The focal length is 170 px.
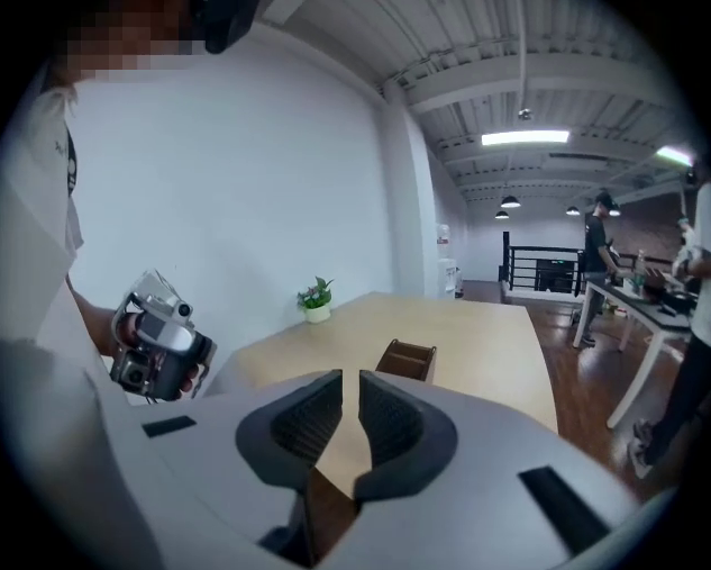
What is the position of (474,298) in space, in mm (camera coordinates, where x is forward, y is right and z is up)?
(3019, 2409, -271)

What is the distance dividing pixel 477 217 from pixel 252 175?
22.175 feet

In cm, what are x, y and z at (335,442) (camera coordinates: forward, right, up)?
(26.9, -4.1, -31.9)

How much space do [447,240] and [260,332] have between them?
2.267 m

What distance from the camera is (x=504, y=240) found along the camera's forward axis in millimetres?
3326

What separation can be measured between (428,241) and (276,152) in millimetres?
1478

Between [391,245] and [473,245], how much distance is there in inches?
215.37

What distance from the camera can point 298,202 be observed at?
32.59 inches

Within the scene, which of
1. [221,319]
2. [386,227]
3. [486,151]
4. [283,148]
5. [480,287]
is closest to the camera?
[221,319]

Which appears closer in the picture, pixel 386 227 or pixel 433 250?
pixel 386 227

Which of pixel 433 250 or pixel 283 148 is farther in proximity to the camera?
pixel 433 250

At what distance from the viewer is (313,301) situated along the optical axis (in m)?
0.833

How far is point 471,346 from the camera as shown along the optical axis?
49.3cm

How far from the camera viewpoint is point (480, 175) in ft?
12.218

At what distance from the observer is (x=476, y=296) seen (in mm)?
3096

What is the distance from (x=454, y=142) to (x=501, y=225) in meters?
3.958

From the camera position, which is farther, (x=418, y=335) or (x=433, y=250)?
(x=433, y=250)

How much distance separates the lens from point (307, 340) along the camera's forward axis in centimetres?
70.3

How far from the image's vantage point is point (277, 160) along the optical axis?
27.75 inches

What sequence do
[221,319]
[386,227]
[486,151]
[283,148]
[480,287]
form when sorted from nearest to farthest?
[221,319], [283,148], [386,227], [486,151], [480,287]

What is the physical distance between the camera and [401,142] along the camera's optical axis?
1.308 metres

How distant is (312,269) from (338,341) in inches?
17.67

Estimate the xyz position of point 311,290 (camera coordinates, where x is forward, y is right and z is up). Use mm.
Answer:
(814, -214, -28)
